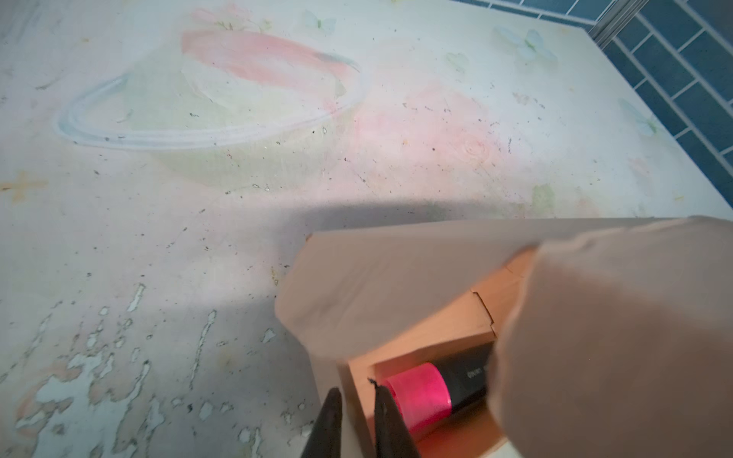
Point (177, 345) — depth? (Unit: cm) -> 15.5 cm.
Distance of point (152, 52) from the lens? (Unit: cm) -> 23.3 cm.
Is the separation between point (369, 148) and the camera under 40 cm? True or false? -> True.
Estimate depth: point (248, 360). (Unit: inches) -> 6.3 in.
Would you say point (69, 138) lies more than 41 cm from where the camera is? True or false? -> False.
